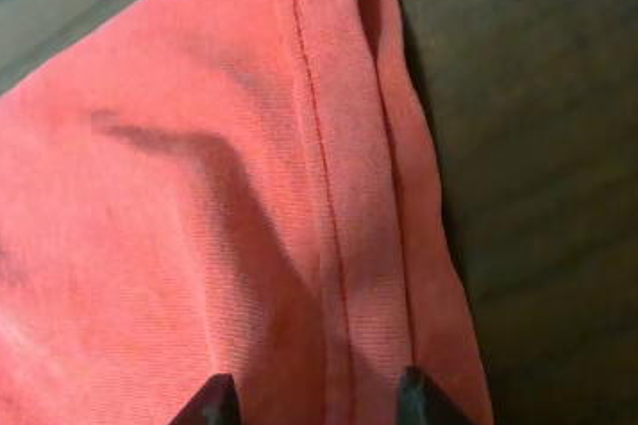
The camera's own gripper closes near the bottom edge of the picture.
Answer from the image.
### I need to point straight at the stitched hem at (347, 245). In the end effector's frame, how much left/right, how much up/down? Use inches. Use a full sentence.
The sideways and vertical offset from the gripper's axis to the stitched hem at (347, 245) is 0.2 in to the right and 0.8 in up.

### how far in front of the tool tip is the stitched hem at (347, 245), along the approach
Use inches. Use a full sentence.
In the gripper's forward direction, the gap from the tips to the stitched hem at (347, 245) measures 0.8 in.

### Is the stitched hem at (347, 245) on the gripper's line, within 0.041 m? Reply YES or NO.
YES

